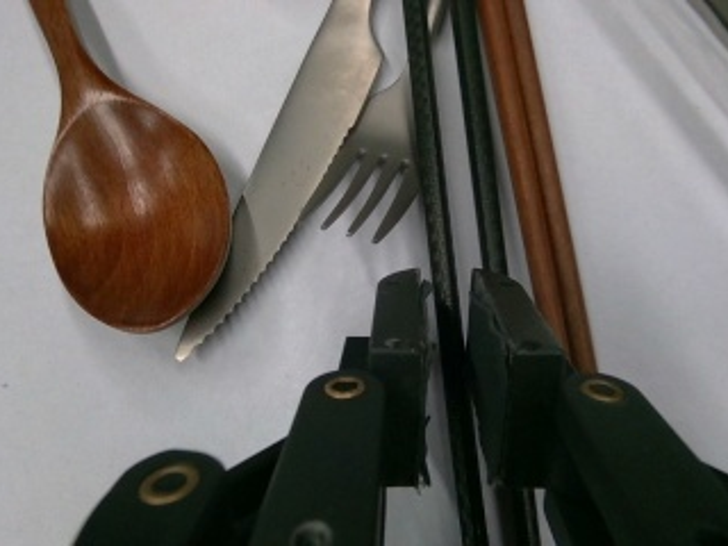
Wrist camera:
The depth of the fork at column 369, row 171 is 12.6 centimeters.
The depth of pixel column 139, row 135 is 12.0 centimeters.
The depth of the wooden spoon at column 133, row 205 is 11.6 centimeters.
